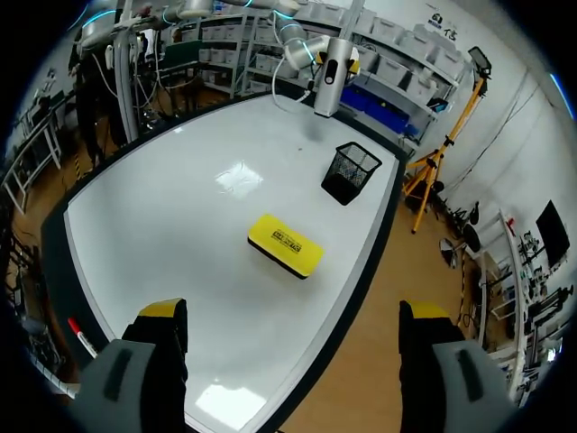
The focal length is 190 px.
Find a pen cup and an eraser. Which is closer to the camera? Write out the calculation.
Pen cup: at (351, 172), depth ≈ 33.0 cm
Eraser: at (285, 245), depth ≈ 26.7 cm
Comparison: 26.7 < 33.0
Closer to the camera: eraser
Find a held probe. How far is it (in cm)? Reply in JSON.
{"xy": [328, 85], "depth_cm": 30.9}
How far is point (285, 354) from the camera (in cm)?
20.1
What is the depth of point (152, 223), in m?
0.257
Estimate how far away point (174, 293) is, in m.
0.210
